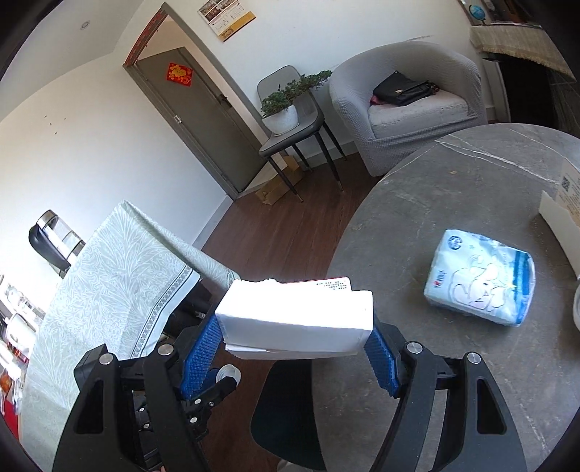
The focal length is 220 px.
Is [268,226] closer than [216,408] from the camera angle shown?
No

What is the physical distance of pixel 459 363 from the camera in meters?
0.061

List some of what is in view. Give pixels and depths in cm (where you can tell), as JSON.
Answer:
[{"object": "blue-and-white tissue pack", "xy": [481, 278]}, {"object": "round grey table", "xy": [453, 204], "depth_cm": 16.6}, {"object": "open white carton", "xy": [560, 214]}, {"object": "black bin", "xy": [286, 410], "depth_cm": 42.6}, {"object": "white cardboard box", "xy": [295, 319], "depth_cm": 9.2}]

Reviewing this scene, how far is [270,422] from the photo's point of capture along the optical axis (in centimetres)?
38.1

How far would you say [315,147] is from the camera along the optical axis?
5.286 feet

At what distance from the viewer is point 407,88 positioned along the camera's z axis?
0.778 meters

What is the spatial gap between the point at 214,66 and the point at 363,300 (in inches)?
75.60

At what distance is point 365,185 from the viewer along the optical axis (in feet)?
3.917

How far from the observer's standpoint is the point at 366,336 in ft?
0.286

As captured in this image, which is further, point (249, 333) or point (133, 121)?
point (133, 121)

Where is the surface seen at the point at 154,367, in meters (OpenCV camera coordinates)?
(-0.049, 0.044, 0.060)

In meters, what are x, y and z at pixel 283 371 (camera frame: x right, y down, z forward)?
(-0.013, 0.280, 0.437)

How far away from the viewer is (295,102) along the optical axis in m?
1.254

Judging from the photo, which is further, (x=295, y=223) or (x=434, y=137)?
(x=295, y=223)

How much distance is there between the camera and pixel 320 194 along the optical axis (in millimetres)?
1397

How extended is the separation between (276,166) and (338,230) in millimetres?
594

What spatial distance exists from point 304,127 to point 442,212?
110.1 centimetres

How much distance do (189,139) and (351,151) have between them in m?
1.556
